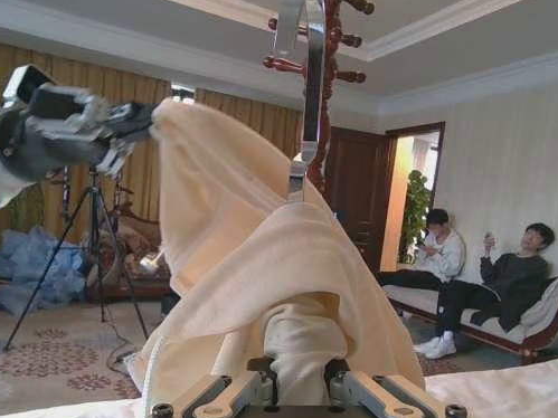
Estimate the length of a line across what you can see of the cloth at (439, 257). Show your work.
Real span: about 45.3 cm
Endpoints: (432, 273), (453, 231)
Span in the image = sqrt((453 - 432)^2 + (273 - 231)^2) = 47 px
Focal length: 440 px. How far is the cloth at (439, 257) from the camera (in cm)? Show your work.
Distance from the camera = focal length * real span / span in the image = 440 * 45.3 / 47 = 424.1 cm
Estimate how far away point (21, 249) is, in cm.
350.9
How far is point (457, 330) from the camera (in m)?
3.352
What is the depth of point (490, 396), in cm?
100.3
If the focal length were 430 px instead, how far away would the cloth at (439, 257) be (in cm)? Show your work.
Distance from the camera = focal length * real span / span in the image = 430 * 45.3 / 47 = 414.4 cm
